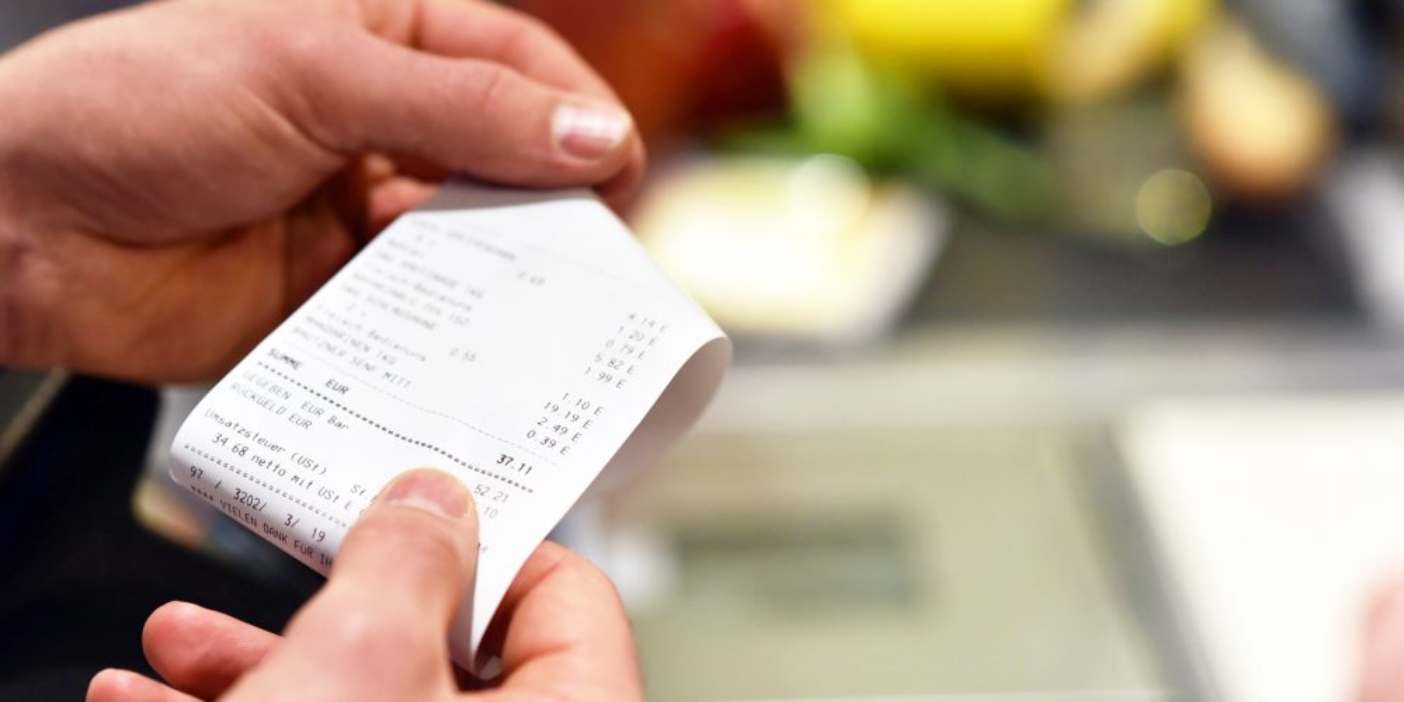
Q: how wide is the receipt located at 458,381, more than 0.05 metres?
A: yes
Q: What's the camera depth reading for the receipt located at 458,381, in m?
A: 0.396
